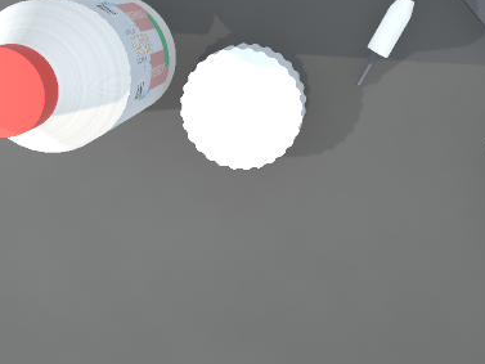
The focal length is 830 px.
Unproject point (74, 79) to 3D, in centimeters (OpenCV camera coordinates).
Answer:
(-5.9, -3.6, 29.9)

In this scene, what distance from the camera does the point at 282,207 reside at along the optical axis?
1.370ft

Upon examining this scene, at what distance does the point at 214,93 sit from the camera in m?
0.383

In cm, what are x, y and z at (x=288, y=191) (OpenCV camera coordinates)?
(2.3, 0.5, 41.5)

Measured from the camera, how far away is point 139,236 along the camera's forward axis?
0.432 metres

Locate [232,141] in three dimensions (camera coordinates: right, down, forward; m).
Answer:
(-0.005, -0.019, 0.388)

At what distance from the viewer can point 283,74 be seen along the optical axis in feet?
1.236

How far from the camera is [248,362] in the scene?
441 mm

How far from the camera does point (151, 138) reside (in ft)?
1.373

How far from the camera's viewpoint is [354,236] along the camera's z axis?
0.416m

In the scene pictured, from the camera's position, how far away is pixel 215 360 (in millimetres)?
443

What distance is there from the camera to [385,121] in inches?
15.74
